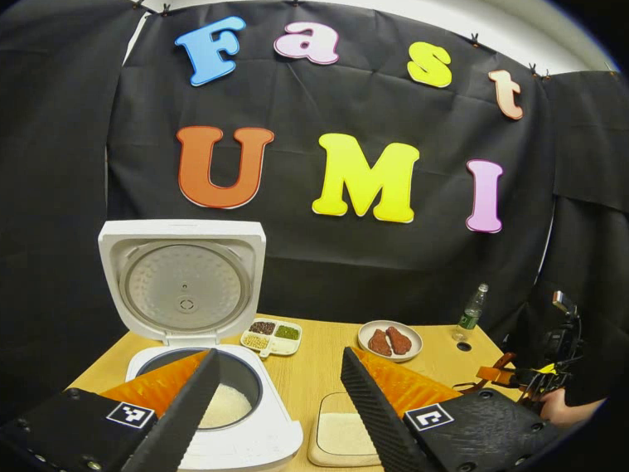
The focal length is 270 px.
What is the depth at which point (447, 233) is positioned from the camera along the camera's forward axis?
81.1 cm

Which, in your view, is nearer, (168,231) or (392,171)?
(168,231)

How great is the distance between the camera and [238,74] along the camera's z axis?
67.6cm

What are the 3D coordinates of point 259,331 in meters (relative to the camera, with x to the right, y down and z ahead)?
(-0.139, 0.283, 0.638)

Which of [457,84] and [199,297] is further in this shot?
[457,84]

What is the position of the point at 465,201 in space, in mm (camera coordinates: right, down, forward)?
(510, -129, 781)

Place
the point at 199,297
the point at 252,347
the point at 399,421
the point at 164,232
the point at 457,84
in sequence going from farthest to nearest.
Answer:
the point at 457,84
the point at 252,347
the point at 199,297
the point at 164,232
the point at 399,421

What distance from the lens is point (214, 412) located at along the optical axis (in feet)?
1.01

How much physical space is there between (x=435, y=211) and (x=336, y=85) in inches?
22.15

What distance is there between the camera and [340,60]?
69.5 cm

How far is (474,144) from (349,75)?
496mm

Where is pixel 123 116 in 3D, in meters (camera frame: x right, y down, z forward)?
(-0.620, -0.457, 0.618)

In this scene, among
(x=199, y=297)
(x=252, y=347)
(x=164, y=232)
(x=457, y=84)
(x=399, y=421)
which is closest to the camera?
(x=399, y=421)

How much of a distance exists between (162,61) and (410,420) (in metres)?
1.08

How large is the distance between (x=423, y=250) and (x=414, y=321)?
0.31 meters

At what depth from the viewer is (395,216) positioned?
0.82 meters

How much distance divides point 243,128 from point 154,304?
24.82 inches

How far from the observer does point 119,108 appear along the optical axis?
60.6 centimetres

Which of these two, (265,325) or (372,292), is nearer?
(265,325)

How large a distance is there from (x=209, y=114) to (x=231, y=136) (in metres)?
0.11

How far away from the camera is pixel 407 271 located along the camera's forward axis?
33.75 inches

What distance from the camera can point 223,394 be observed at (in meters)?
0.35

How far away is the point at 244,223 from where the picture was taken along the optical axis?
0.34m
